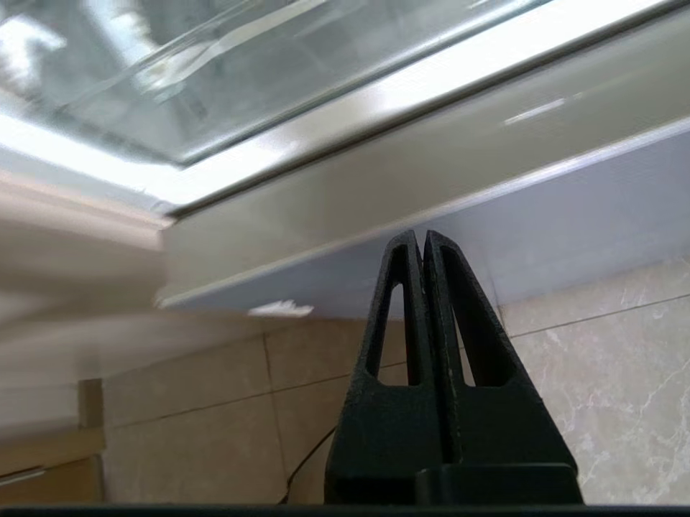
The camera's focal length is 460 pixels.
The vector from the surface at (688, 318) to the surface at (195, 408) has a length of 3.8 feet.
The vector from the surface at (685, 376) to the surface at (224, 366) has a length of 3.4 feet.
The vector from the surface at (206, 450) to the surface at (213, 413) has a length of 0.3 feet.
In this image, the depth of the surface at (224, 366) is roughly 4.0 feet.
